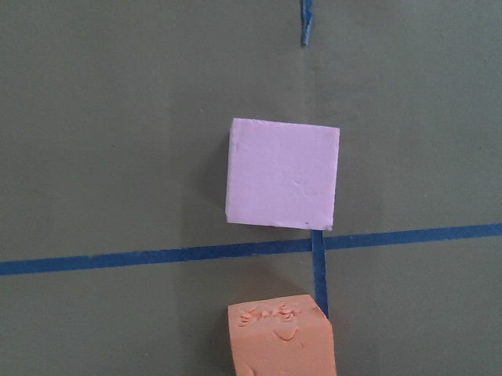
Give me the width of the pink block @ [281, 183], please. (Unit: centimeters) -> 6.4
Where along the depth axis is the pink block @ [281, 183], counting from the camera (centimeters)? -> 21.5
